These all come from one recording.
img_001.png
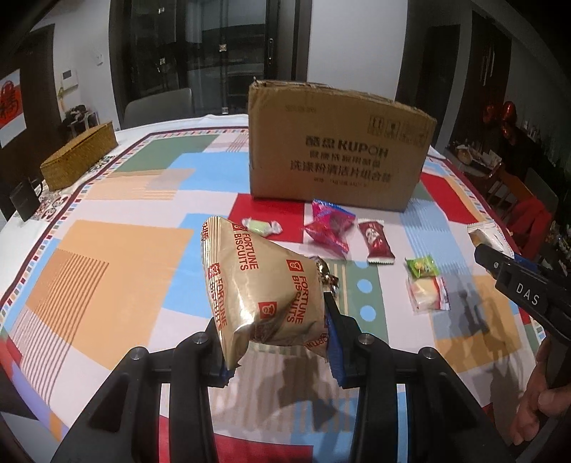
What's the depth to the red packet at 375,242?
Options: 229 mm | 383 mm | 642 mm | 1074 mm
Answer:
229 mm
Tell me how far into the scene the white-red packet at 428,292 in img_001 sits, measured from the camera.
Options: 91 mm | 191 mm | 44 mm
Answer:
191 mm
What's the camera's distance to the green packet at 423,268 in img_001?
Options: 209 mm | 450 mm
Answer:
209 mm
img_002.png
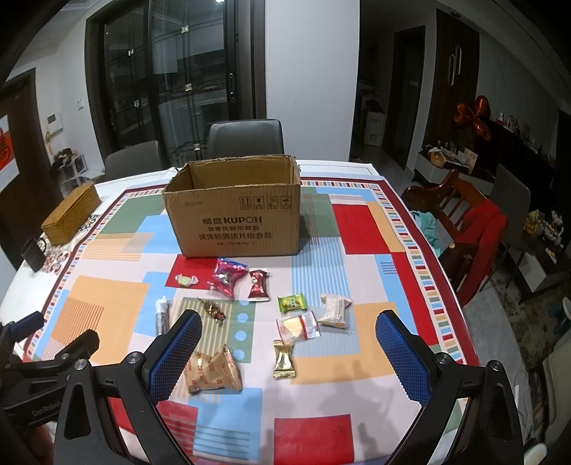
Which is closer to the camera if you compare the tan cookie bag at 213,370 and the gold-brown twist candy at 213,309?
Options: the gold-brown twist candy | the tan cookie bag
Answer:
the tan cookie bag
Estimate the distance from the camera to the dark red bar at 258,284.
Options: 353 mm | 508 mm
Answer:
353 mm
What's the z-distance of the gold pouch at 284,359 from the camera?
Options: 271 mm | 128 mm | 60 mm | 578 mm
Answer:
271 mm
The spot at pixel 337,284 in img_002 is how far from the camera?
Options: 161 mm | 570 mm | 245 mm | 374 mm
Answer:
374 mm
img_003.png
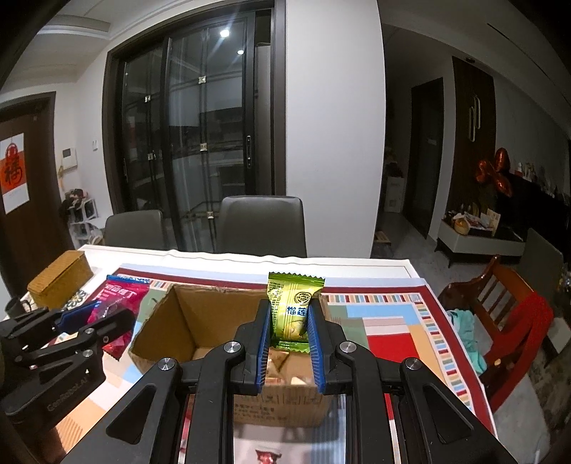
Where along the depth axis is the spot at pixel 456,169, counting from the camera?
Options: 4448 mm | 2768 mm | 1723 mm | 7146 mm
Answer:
1723 mm
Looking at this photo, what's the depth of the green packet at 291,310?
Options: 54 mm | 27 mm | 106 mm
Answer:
106 mm
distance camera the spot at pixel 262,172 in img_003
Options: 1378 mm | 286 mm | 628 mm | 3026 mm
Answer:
1378 mm
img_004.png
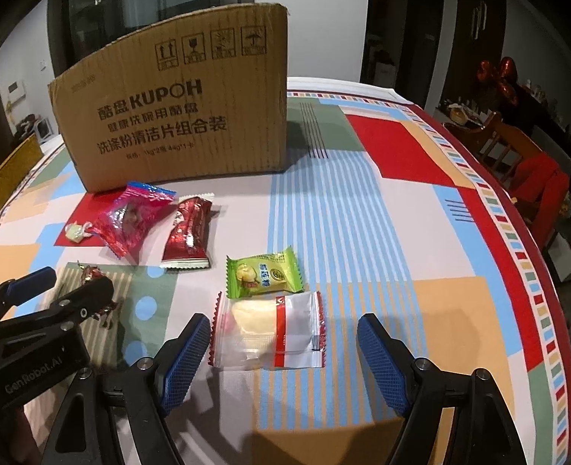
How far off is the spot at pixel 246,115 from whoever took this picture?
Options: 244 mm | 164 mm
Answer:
164 mm
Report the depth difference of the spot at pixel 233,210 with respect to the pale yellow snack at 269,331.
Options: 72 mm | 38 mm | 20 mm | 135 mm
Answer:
72 mm
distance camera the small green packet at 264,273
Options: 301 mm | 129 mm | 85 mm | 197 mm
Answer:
129 mm
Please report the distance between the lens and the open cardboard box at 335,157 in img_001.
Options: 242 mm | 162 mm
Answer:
242 mm
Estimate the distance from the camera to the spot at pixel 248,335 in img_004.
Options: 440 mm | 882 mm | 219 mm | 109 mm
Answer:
109 mm
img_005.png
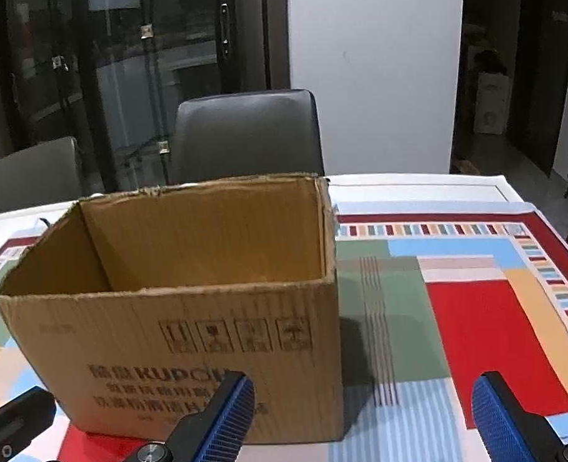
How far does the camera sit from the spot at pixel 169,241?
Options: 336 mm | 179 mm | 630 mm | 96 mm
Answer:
336 mm
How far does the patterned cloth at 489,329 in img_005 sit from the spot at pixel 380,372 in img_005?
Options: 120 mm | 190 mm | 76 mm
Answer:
120 mm
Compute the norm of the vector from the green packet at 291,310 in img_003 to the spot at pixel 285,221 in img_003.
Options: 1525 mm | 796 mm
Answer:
796 mm
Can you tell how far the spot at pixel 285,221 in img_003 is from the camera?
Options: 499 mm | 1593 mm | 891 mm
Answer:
891 mm
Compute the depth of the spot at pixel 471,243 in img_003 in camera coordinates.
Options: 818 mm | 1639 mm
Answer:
1639 mm
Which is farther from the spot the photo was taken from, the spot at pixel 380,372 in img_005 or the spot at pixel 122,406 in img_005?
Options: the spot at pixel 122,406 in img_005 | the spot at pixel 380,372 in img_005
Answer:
the spot at pixel 380,372 in img_005
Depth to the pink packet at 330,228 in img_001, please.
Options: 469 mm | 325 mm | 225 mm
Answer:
225 mm
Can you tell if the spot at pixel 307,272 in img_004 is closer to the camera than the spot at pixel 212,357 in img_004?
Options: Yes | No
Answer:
No
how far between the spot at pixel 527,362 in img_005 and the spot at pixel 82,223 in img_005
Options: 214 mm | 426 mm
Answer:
426 mm
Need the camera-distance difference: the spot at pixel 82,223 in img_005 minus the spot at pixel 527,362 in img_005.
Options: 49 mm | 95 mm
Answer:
49 mm
